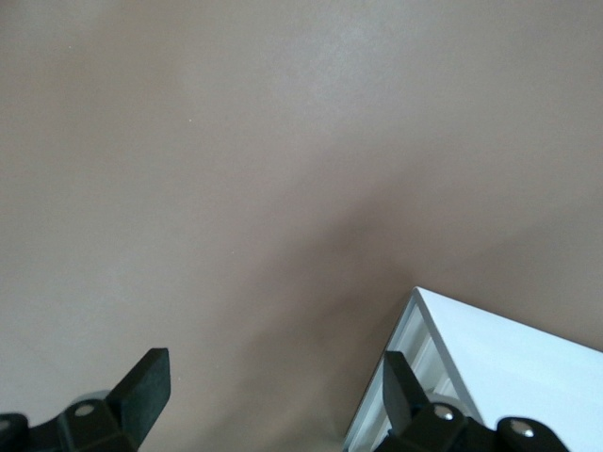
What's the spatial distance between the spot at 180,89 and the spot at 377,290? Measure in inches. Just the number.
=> 13.2
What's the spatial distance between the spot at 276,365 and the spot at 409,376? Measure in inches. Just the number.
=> 16.1
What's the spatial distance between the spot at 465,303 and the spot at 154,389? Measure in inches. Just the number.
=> 16.1
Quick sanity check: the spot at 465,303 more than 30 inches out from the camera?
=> No
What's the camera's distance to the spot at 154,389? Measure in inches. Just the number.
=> 5.3
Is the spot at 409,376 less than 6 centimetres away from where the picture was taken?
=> No
